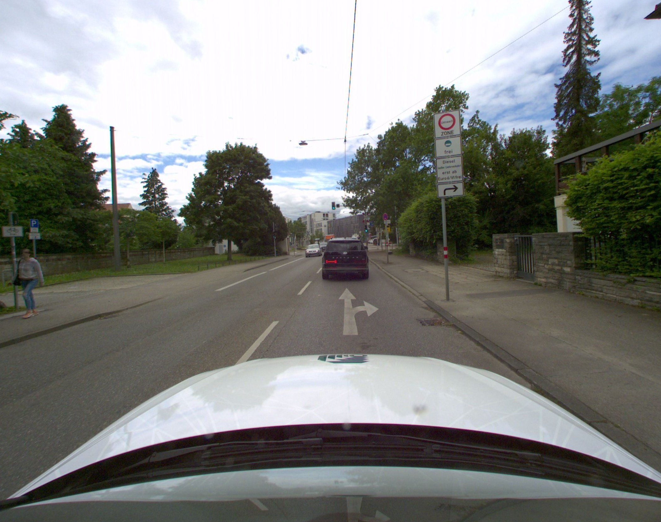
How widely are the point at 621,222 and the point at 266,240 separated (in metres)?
38.5

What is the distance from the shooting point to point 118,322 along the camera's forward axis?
707 centimetres

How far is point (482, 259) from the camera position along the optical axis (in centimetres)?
1687

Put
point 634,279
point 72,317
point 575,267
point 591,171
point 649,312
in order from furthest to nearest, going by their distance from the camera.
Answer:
point 72,317 → point 575,267 → point 591,171 → point 634,279 → point 649,312

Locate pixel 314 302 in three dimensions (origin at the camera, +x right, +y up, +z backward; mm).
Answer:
(-405, -1011, -7809)

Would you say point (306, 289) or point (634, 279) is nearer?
point (634, 279)

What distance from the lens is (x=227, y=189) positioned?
93.4ft

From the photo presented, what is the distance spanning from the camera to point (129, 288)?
1350 centimetres

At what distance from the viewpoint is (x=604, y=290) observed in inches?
238

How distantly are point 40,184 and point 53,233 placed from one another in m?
15.7

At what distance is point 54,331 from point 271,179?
25530 millimetres

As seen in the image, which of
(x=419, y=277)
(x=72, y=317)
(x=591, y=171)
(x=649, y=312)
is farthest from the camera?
(x=419, y=277)

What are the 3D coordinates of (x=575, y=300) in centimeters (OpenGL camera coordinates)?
(502, -79, -613)

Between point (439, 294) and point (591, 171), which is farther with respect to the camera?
point (439, 294)

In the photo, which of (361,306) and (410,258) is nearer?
(361,306)

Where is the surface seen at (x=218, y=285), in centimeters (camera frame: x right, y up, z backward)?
(-473, -99, -1313)

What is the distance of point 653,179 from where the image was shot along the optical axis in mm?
4542

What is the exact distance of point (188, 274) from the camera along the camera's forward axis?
18927 mm

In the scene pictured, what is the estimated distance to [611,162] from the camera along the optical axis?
5233 mm

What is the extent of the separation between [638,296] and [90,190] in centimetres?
2784

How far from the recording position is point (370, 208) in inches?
1190

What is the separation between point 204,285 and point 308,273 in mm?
4796

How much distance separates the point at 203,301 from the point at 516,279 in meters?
9.46
